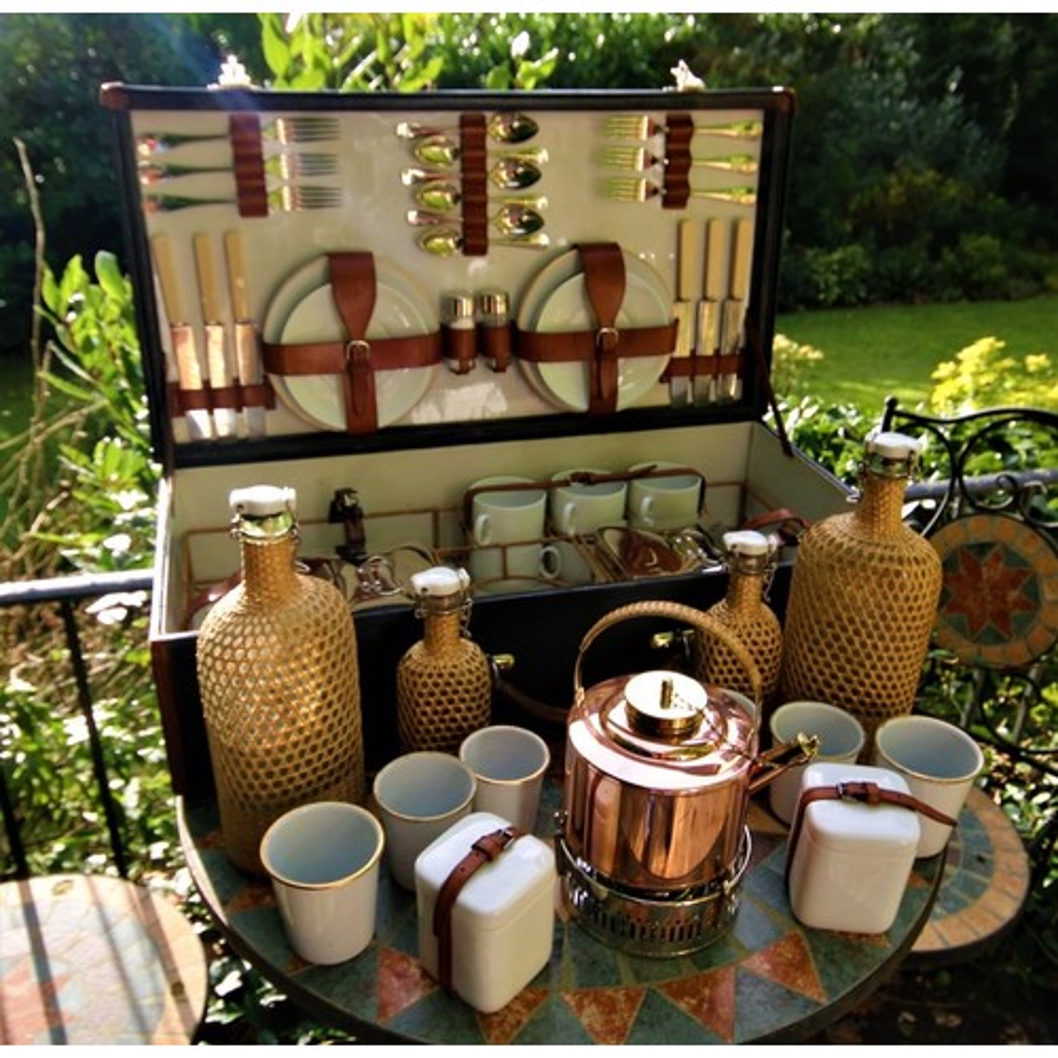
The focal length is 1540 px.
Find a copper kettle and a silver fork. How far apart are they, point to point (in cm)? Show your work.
Copper kettle: pixel (663, 767), depth ≈ 110.7 cm
Silver fork: pixel (267, 132), depth ≈ 149.4 cm
Offset across the image ≈ 65.8 cm
Depth offset = 149.4 - 110.7 = 38.7 cm
Distance = √(offset across the image² + depth offset²) = √(65.8² + 38.7²) = 76.3 cm
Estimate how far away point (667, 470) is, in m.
1.713
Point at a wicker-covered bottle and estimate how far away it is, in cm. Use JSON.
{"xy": [278, 680], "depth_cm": 116.3}
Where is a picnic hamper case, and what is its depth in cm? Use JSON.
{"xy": [458, 352], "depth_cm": 161.8}
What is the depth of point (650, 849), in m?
1.117
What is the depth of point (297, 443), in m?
1.613
